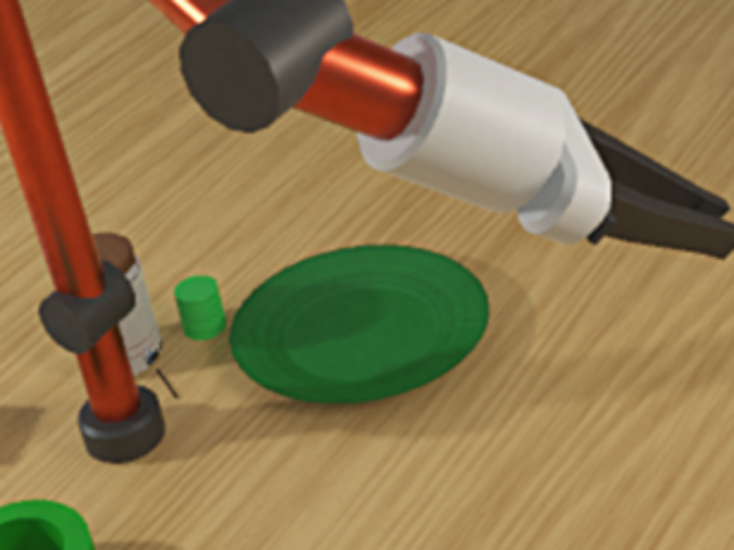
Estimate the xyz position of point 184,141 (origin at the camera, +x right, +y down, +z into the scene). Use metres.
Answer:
(-0.204, -0.149, 1.661)

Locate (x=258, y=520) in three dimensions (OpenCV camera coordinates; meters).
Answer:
(-0.083, 0.188, 1.151)

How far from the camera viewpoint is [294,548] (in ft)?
3.680

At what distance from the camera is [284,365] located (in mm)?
1291

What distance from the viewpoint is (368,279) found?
4.531 ft

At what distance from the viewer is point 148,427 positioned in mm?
1217

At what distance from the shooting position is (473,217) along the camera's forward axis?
145.5 cm

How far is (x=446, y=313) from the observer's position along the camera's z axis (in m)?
1.322

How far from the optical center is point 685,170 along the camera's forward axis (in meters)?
1.472

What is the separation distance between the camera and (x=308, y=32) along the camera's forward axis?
2.045 feet

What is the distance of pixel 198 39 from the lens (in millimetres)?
620

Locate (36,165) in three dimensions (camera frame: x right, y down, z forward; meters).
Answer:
(-0.241, -0.080, 1.078)
